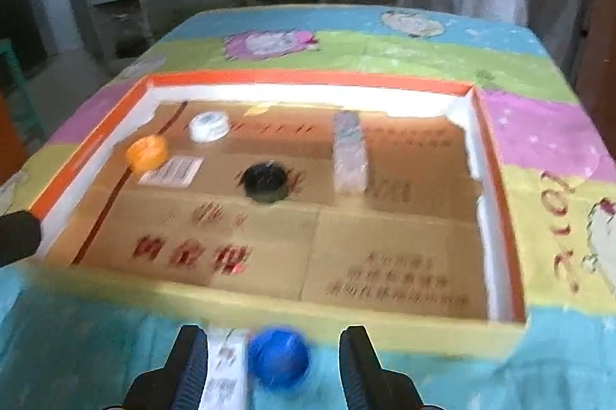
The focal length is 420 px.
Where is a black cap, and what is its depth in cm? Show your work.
Pixel: (263, 179)
Endpoints: (242, 182), (287, 182)
Apparent size = 287 - 242 = 45 px
Physical size ≈ 2.9 cm
Depth = focal length · physical size / apparent size = 420 · 2.9 / 45 = 27.1 cm
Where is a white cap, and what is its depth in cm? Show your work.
Pixel: (208, 127)
Endpoints: (187, 130), (229, 124)
Apparent size = √((229 - 187)² + (130 - 124)²) = 42 px
Physical size ≈ 3.4 cm
Depth = focal length · physical size / apparent size = 420 · 3.4 / 42 = 34.0 cm
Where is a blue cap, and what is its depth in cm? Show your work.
Pixel: (278, 357)
Endpoints: (247, 359), (310, 359)
Apparent size = 310 - 247 = 63 px
Physical size ≈ 3.0 cm
Depth = focal length · physical size / apparent size = 420 · 3.0 / 63 = 20.0 cm
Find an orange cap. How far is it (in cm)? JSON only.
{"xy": [147, 152], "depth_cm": 30.2}
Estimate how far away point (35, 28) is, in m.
2.305
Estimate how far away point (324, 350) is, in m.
0.200
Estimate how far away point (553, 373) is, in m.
0.172
